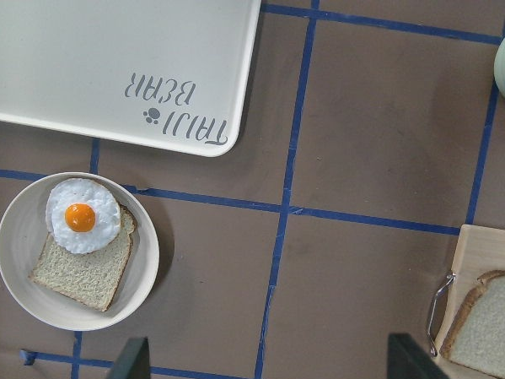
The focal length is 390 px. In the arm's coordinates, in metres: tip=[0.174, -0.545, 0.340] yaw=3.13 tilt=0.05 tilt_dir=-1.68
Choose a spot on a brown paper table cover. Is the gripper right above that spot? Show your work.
Brown paper table cover: pixel (345, 152)
Spot straight below the gripper: (246, 231)
Gap right in the image: about 0.124 m
Gap up in the image: about 0.096 m
Image right, in the arm's axes = (cos(yaw), sin(yaw)) = (cos(3.13), sin(3.13)) = (-1.000, 0.012)
Image up, in the arm's axes = (-sin(yaw), cos(yaw)) = (-0.012, -1.000)
Move = gap right * image right + gap up * image up = 0.124 * (-1.000, 0.012) + 0.096 * (-0.012, -1.000) = (-0.125, -0.095) m
Goal = tip + move = (0.174, -0.545) + (-0.125, -0.095) = (0.049, -0.640) m
Length of the move = sqrt((-0.125)^2 + (-0.095)^2) = 0.157 m
Lined up (within 0.02 m)? 0.157 >= 0.02, so no
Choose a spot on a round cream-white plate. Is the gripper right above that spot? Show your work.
Round cream-white plate: pixel (17, 253)
Spot straight below the gripper: (246, 231)
Gap right in the image: about -0.287 m
Gap up in the image: about -0.018 m
Image right, in the arm's axes = (cos(yaw), sin(yaw)) = (cos(3.13), sin(3.13)) = (-1.000, 0.012)
Image up, in the arm's axes = (-sin(yaw), cos(yaw)) = (-0.012, -1.000)
Move = gap right * image right + gap up * image up = -0.287 * (-1.000, 0.012) + (-0.018) * (-0.012, -1.000) = (0.287, 0.015) m
Goal = tip + move = (0.174, -0.545) + (0.287, 0.015) = (0.461, -0.530) m
Length of the move = sqrt(0.287^2 + 0.015^2) = 0.287 m
Lined up (within 0.02 m)? 0.287 >= 0.02, so no
